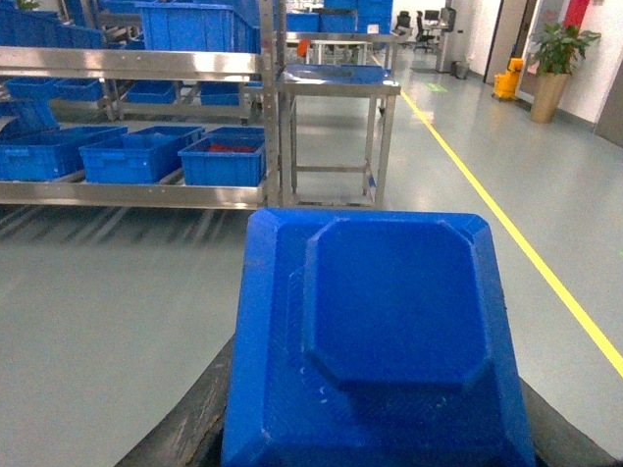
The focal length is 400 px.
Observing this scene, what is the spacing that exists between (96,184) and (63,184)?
14.7cm

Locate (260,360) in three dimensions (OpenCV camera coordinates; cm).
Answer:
(-0.8, 2.0, 6.2)

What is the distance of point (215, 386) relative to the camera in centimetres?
6.8

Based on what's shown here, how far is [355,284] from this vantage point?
0.205ft

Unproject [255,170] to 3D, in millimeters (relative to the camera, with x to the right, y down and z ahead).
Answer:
(-247, -280, 1778)

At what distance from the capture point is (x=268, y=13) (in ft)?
5.006

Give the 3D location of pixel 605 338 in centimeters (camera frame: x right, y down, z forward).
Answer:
(114.1, 41.0, 149.8)

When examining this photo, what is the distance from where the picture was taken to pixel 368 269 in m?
0.064

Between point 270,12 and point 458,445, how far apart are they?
1715 millimetres

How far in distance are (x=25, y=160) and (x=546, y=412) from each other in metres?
2.247

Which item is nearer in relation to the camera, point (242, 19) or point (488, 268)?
point (488, 268)

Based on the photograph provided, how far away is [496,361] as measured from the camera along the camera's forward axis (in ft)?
0.206

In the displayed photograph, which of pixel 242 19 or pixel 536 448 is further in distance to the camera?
pixel 242 19

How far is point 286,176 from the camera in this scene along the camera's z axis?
6.470 feet

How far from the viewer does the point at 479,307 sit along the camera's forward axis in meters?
0.061

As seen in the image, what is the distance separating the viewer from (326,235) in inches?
2.51

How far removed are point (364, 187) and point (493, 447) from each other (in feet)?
8.656

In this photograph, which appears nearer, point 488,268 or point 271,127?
point 488,268

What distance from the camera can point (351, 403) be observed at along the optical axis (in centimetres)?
6.1
